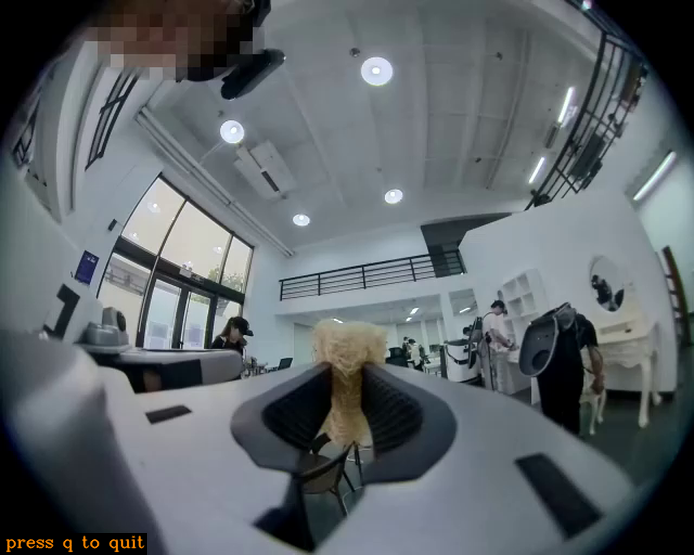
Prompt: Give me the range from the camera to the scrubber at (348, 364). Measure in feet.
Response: 0.3ft.

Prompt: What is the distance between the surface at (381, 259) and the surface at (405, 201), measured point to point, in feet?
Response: 7.9ft.

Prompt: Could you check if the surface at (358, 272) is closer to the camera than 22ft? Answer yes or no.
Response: Yes.

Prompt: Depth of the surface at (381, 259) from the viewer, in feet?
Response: 16.4ft.

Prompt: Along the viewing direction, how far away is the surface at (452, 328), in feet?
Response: 12.3ft.

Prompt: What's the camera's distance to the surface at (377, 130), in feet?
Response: 10.3ft.

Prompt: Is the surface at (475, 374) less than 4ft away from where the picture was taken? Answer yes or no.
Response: No.

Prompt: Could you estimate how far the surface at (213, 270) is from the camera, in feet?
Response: 11.2ft.

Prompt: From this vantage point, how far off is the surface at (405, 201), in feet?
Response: 17.4ft.

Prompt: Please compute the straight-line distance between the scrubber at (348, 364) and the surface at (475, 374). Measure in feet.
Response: 12.5ft.

